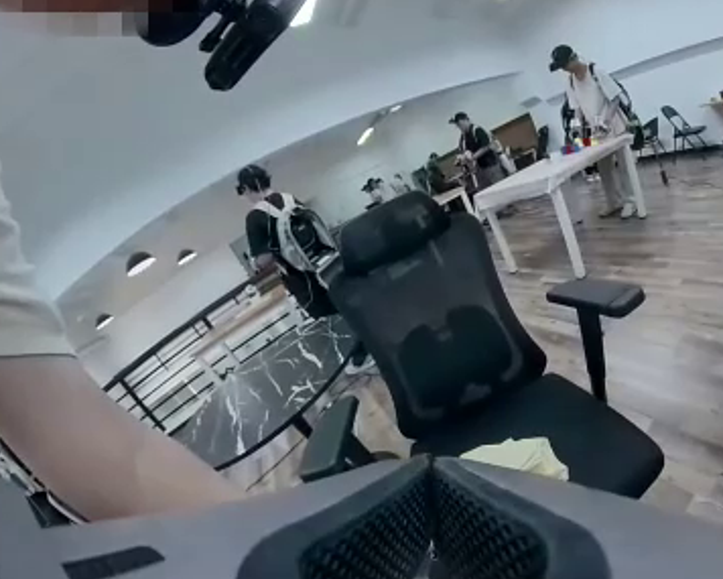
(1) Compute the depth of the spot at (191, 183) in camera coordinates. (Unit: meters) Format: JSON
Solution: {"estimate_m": 3.621}
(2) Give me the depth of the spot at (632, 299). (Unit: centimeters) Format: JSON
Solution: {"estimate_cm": 39.0}
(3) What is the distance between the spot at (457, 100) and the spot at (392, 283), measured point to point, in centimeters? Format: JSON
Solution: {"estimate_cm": 591.3}
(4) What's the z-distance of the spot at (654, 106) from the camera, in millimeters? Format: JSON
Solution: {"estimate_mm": 2973}
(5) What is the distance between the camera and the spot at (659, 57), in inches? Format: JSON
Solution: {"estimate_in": 98.8}
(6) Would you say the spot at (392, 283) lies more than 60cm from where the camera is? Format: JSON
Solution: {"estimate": true}
